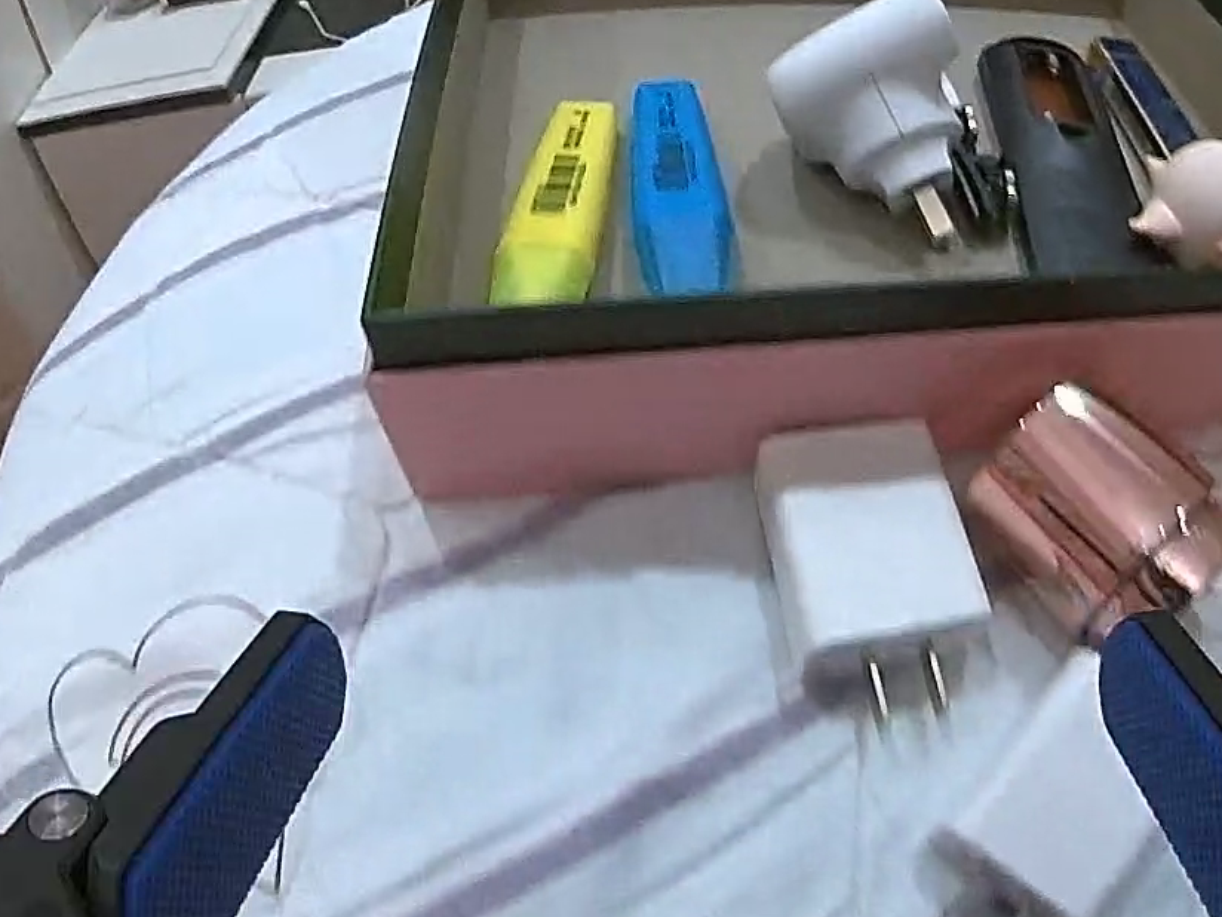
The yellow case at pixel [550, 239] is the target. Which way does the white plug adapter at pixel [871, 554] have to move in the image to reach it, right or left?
left

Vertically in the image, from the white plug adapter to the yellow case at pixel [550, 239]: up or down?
up

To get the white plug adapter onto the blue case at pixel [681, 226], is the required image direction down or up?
up

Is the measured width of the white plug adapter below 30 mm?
Nope

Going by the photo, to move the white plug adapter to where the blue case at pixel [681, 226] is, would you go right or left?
left

